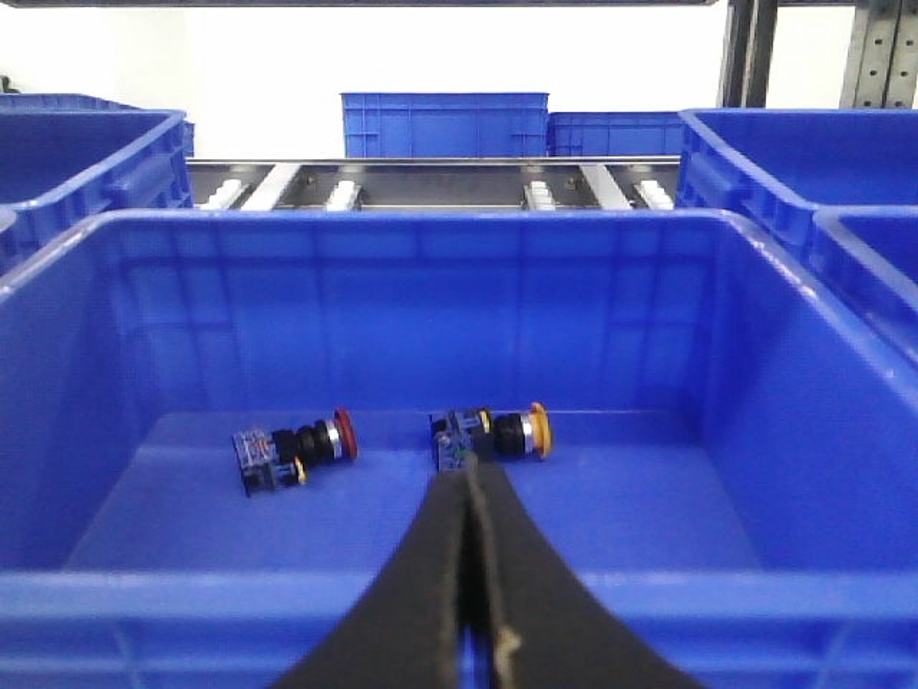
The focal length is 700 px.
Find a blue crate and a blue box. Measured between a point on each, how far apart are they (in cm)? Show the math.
Blue crate: at (387, 125), depth ~ 148.1 cm
Blue box: at (725, 488), depth ~ 46.3 cm
Gap across the image ~ 61.4 cm
Depth gap = 148.1 - 46.3 = 101.8 cm
Straight-line distance = sqrt(gap across the image**2 + depth gap**2) = sqrt(61.4**2 + 101.8**2) = 118.9 cm
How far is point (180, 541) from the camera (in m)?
0.425
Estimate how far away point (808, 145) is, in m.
0.770
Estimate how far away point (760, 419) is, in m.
0.416
